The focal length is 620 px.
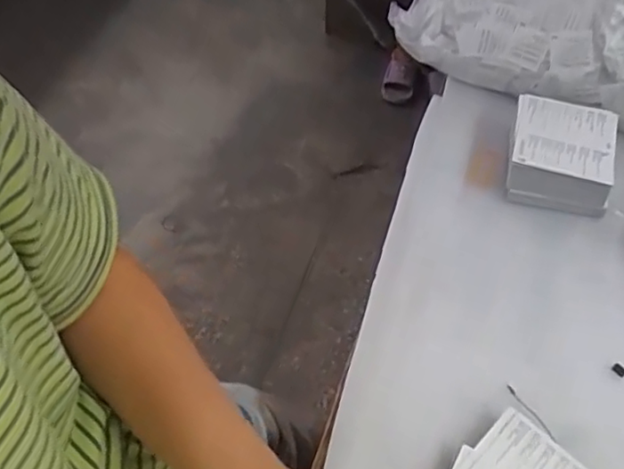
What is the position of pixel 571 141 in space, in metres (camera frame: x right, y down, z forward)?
(0.239, -0.086, 0.562)

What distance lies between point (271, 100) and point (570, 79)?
1372mm

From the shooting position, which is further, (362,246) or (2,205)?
(362,246)

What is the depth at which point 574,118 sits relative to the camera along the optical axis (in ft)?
1.90

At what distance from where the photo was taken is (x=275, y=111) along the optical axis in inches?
73.78

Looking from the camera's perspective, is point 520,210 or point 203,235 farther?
point 203,235

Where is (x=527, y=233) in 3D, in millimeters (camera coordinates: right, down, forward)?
(195, -1, 555)

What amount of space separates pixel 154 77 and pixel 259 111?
41.2 centimetres

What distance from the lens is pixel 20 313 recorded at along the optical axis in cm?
29.2

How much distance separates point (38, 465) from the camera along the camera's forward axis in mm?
282

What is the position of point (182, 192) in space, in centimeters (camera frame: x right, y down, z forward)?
(-36.1, -11.9, 176.9)

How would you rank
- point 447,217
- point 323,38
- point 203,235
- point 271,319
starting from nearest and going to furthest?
1. point 447,217
2. point 271,319
3. point 203,235
4. point 323,38

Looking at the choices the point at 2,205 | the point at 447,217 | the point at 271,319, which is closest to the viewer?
the point at 2,205

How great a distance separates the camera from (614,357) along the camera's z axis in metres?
0.48

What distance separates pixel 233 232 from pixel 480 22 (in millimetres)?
1055

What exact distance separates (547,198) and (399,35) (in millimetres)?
253

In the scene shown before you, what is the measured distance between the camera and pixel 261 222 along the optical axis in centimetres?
161.8

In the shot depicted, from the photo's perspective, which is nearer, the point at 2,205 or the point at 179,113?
the point at 2,205

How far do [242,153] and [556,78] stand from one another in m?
1.36

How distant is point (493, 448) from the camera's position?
16.80 inches

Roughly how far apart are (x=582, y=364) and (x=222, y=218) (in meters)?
1.26

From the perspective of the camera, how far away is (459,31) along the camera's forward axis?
670mm

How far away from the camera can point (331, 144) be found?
172.0cm
